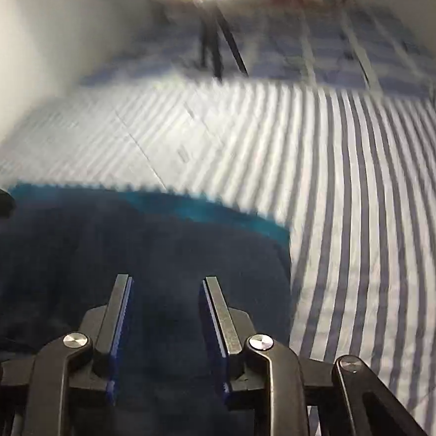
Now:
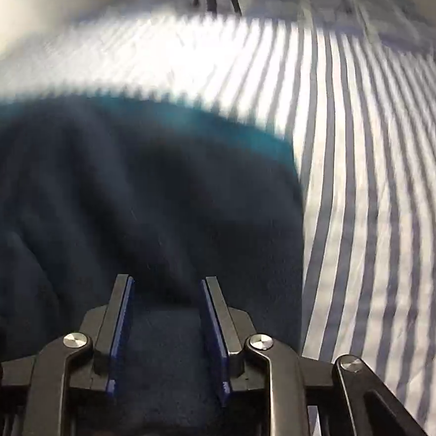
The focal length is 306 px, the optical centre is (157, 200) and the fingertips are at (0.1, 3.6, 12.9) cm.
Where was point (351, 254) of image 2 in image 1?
[342, 324]
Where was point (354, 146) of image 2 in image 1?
[351, 218]
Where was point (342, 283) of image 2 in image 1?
[331, 351]
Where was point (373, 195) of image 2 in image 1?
[365, 267]
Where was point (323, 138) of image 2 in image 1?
[322, 214]
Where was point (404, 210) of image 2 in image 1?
[395, 278]
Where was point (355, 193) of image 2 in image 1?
[348, 266]
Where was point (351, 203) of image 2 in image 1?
[344, 276]
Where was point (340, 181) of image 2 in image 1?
[335, 256]
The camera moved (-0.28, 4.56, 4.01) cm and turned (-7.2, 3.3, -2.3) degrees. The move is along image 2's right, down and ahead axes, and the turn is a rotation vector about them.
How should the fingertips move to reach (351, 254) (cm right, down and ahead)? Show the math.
In image 1: (342, 324)
Lens distortion: too large to triangulate
Depth ≈ 19.3 cm
Right of the camera ≈ 14.6 cm
Down from the camera ≈ 4.0 cm
From the fingertips = (right, down, depth) - fingertips = (14.6, 4.0, 19.3) - (0.1, 3.6, 12.9) = (14.5, 0.4, 6.4) cm
Between the fingers? no
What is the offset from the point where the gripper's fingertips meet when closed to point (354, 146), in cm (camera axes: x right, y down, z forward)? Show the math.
In image 1: (351, 218)
Lens distortion: too large to triangulate
Depth ≈ 25.4 cm
Right of the camera ≈ 19.6 cm
Down from the camera ≈ -5.4 cm
From the fingertips = (right, down, depth) - fingertips = (19.6, -5.4, 25.4) - (0.1, 3.6, 12.9) = (19.5, -9.0, 12.5) cm
Between the fingers? no
